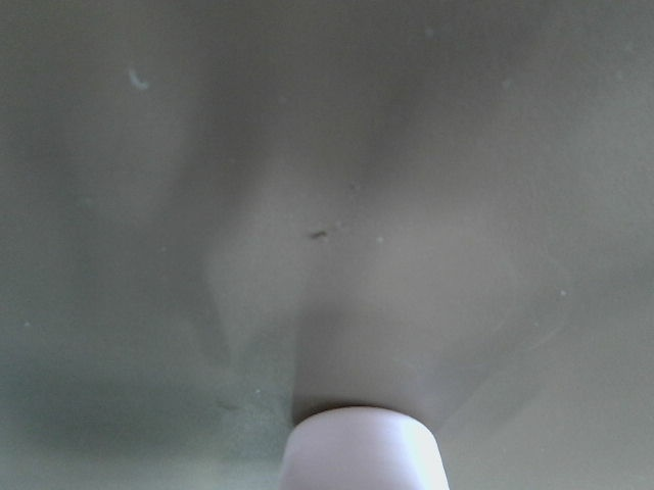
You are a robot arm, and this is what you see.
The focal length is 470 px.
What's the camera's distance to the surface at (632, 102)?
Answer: 87 mm
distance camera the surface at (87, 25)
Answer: 80 mm
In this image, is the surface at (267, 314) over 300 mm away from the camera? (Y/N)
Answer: N
